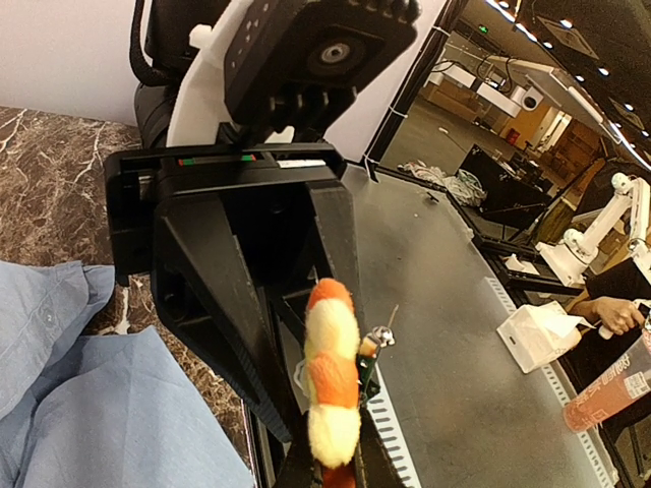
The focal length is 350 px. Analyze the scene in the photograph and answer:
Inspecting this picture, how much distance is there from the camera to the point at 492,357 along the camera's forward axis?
1.507 ft

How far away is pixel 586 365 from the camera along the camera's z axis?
558 mm

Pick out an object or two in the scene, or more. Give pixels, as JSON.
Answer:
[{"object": "small flower-shaped brooch", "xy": [381, 337]}]

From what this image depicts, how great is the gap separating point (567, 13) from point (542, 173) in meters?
2.706

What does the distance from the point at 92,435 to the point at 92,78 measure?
2.060 feet

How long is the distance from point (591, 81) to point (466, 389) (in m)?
6.308

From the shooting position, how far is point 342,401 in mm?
69

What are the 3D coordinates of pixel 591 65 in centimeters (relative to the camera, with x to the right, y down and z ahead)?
(432.7, -281.7, 388.7)

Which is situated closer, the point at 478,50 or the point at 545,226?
the point at 545,226

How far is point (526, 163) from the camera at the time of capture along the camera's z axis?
11.702ft

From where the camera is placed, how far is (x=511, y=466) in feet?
1.032

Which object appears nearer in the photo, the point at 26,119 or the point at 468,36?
the point at 26,119

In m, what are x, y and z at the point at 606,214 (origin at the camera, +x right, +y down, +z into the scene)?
(0.817, -0.080, 0.761)

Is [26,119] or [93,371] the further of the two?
[26,119]

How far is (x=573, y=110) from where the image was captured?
474 millimetres

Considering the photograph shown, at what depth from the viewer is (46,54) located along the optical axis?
0.456 meters

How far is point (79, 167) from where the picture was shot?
1.345ft

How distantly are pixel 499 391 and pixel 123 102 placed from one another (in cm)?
81.0
